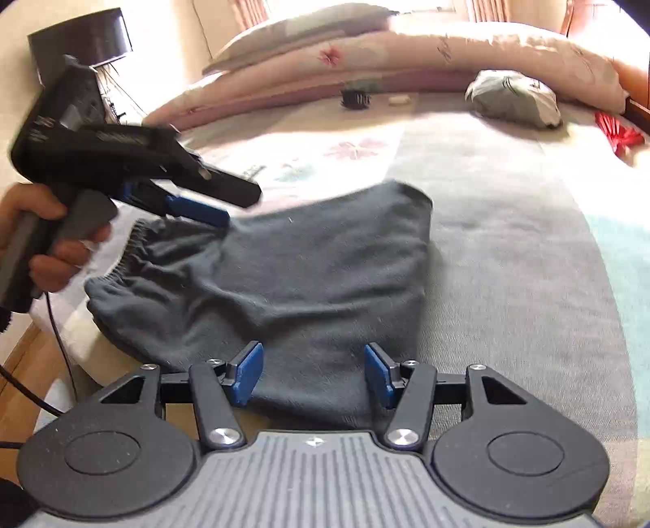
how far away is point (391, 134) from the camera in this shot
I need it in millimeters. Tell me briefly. Its depth is about 488 millimetres.
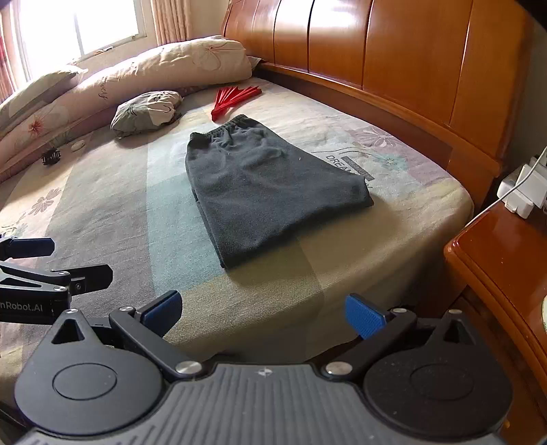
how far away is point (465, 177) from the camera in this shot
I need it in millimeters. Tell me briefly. Its depth is about 335 millimetres.
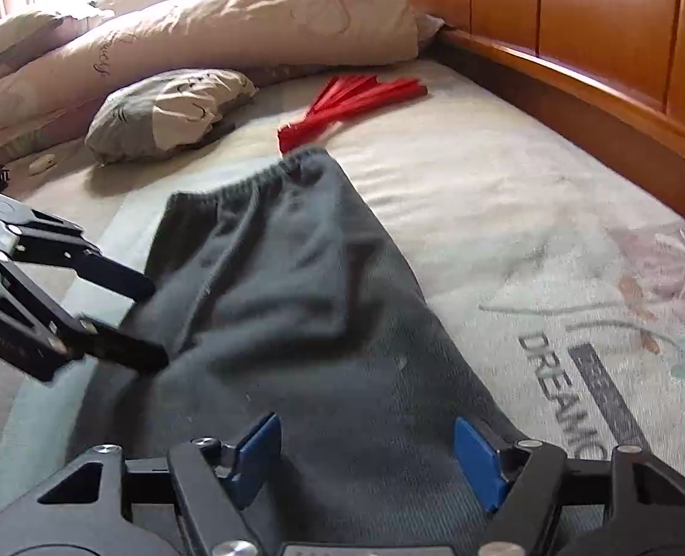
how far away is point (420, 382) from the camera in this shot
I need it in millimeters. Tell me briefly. Its depth is about 165 millimetres.
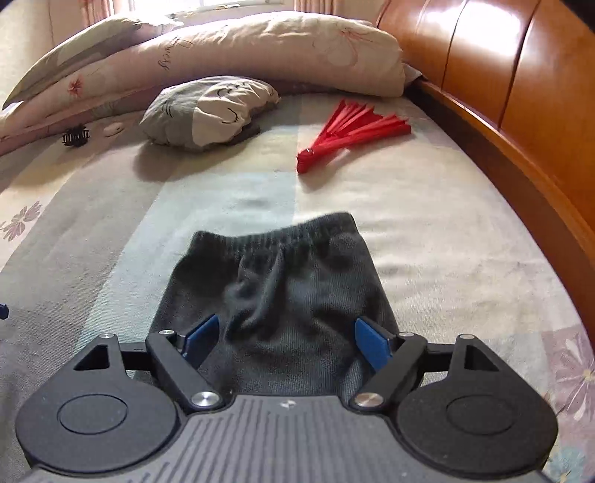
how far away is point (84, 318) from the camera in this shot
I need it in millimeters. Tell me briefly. Its depth is about 191 millimetres.
